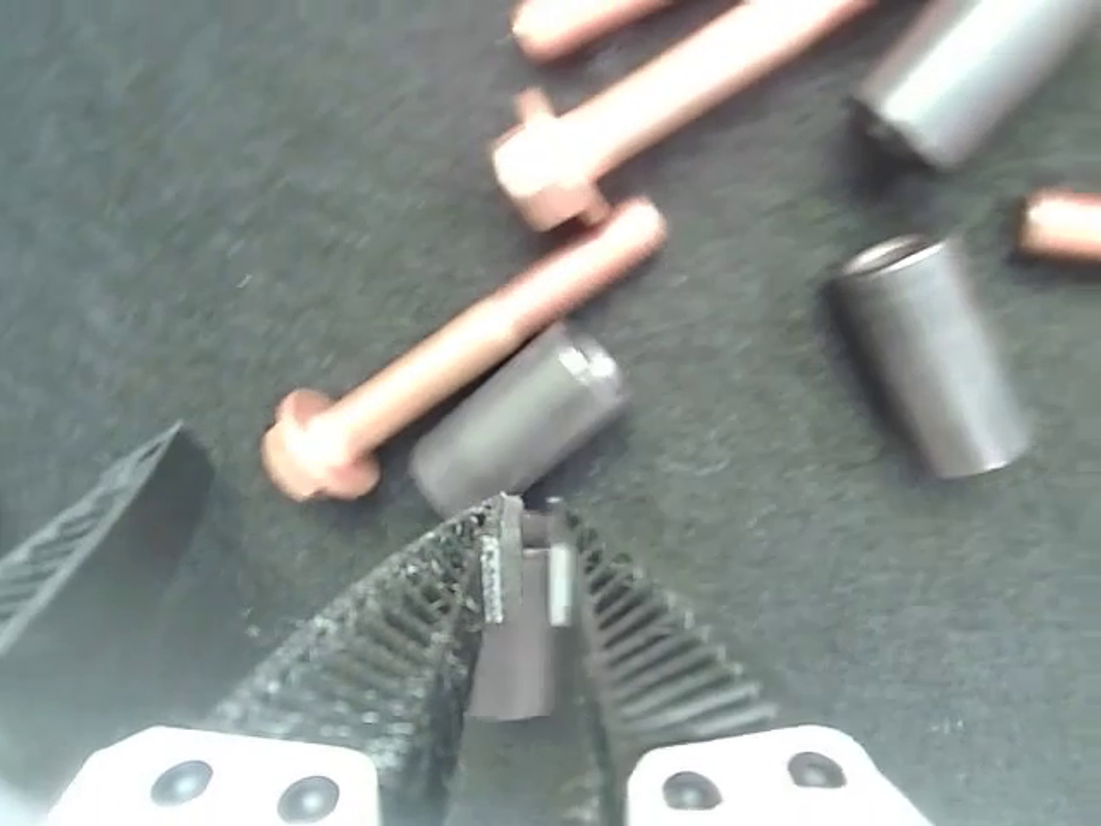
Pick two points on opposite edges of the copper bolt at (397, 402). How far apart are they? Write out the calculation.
Real size ≈ 7.3 cm
Edges: (270, 476), (620, 276)
Size in the image = √((620 − 270)² + (476 − 276)²) = 403 px
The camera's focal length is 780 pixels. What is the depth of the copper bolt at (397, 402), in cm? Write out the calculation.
Depth = focal length × real size ÷ size in the image = 780 × 7.3 ÷ 403 = 14.1 cm
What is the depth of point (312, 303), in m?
0.146
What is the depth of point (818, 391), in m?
0.134
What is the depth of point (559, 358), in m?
0.129
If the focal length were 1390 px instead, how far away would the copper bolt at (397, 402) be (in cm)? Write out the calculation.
Depth = focal length × real size ÷ size in the image = 1390 × 7.3 ÷ 403 = 25.2 cm
